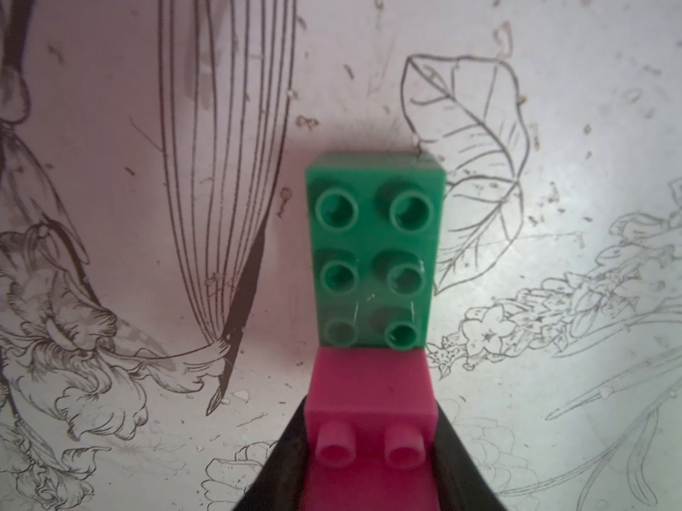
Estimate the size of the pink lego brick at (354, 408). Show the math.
Actual span ≈ 3.2 cm
Edge pixels: (305, 407), (437, 410)
Apparent span = sqrt((437 - 305)^2 + (410 - 407)^2) = 132 px
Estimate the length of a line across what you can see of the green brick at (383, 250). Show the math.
Actual span ≈ 3.1 cm
Edge pixels: (311, 246), (436, 253)
Apparent span = sqrt((436 - 311)^2 + (253 - 246)^2) = 125 px
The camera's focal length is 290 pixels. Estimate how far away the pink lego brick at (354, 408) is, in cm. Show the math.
Distance from the camera = focal length * actual span / apparent span = 290 * 3.2 / 132 = 7.0 cm
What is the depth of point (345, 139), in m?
0.080
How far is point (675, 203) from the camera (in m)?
0.082
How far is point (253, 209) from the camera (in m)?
0.090
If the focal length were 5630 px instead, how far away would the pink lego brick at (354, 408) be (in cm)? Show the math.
Distance from the camera = focal length * actual span / apparent span = 5630 * 3.2 / 132 = 136.5 cm
